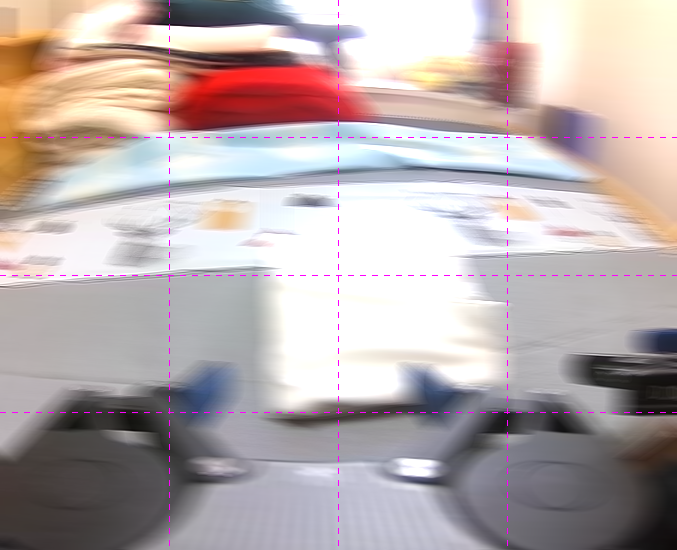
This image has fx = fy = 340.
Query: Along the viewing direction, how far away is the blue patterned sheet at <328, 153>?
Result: 84.2 centimeters.
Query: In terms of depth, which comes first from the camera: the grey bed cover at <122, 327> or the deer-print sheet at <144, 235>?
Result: The grey bed cover.
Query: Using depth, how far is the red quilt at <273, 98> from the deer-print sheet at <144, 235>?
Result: 54.8 centimeters.
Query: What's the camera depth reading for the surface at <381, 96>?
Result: 136.2 centimeters.
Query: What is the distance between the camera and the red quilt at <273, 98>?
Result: 84.7 centimeters.
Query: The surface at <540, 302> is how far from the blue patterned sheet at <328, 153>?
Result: 62.9 centimeters.
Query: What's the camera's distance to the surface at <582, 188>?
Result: 87.7 centimeters.
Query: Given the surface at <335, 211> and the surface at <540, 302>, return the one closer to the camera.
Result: The surface at <540, 302>.
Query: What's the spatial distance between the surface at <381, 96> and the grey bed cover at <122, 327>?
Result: 140.0 centimeters.
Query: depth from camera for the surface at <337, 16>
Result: 179.2 centimeters.
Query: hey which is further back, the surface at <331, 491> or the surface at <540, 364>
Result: The surface at <540, 364>.
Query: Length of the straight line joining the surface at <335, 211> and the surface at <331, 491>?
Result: 59.6 centimeters.
